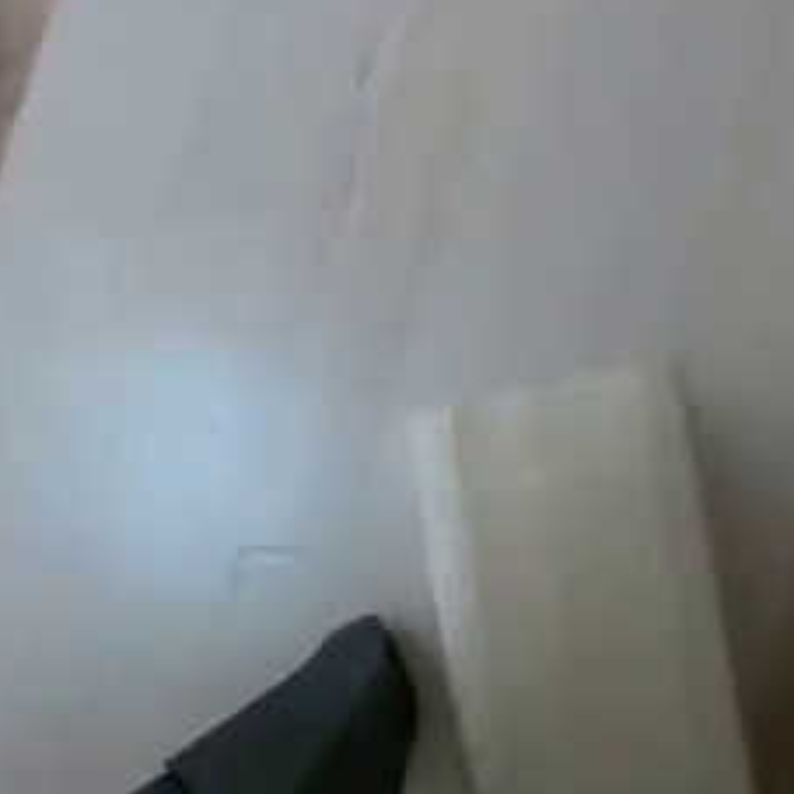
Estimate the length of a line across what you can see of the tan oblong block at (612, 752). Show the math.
Actual span: about 2.2 cm
Opposite edges: (471, 778), (743, 729)
Apparent span = sqrt((743 - 471)^2 + (778 - 729)^2) = 276 px
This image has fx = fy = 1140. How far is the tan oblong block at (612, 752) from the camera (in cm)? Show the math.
Distance from the camera = focal length * actual span / apparent span = 1140 * 2.2 / 276 = 9.1 cm
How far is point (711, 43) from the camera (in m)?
0.110
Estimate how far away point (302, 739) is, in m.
0.079
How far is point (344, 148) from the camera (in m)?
0.109
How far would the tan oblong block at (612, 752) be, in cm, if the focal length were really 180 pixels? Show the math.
Distance from the camera = focal length * actual span / apparent span = 180 * 2.2 / 276 = 1.4 cm
